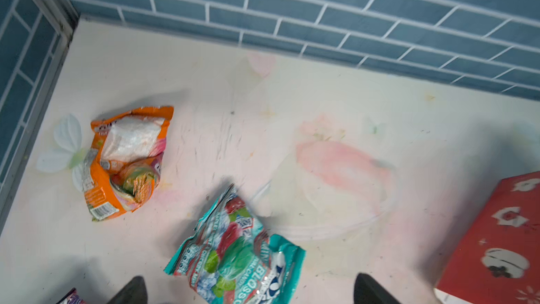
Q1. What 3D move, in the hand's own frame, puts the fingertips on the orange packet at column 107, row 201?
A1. 0.162 m left; 0.083 m down; 0.159 m forward

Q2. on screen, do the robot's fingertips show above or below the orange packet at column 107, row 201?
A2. Below

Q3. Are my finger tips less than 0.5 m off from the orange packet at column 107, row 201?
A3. Yes

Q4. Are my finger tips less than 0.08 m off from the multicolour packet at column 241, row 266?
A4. No

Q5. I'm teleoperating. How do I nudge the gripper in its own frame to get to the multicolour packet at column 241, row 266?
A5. 0.007 m left; 0.135 m down; 0.117 m forward

